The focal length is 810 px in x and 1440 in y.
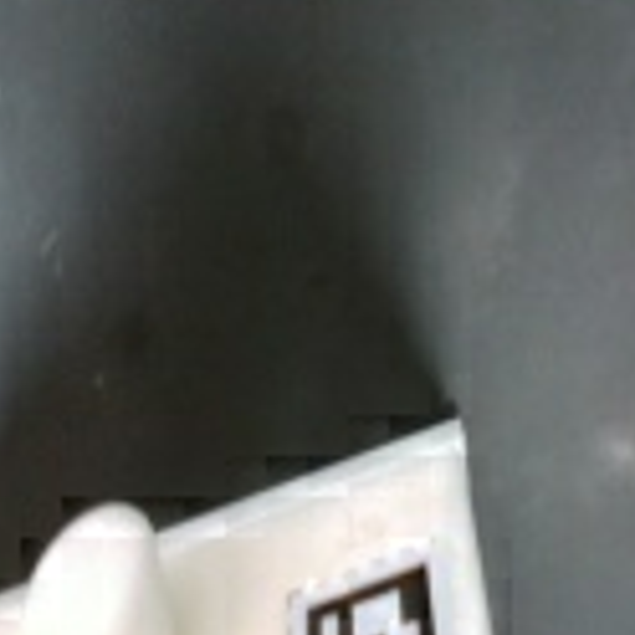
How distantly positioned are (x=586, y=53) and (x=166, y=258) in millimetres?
72

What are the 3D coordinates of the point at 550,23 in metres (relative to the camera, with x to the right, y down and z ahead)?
(0.037, -0.027, 0.127)

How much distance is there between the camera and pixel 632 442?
5.80 inches

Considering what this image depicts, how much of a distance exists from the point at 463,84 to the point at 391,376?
0.106ft

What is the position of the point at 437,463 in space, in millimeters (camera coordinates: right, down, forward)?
(21, 15, 142)

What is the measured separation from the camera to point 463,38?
128 millimetres

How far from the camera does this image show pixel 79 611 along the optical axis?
0.396 feet

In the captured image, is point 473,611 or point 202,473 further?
point 202,473

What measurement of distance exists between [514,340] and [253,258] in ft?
0.153

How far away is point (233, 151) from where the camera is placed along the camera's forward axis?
5.23 inches

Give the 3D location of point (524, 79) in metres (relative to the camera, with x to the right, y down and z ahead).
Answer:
(0.034, -0.022, 0.129)

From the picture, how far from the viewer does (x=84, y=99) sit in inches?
5.15

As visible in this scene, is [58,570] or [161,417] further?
[161,417]

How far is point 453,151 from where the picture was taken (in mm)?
133

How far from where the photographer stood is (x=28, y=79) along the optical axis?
0.427 ft

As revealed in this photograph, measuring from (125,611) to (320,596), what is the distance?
31mm

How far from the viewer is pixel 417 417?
14.6cm

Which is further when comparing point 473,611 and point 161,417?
point 161,417

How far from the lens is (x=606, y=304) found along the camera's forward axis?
14.0 centimetres

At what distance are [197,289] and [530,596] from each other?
73mm

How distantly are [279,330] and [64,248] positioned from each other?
3.6 cm
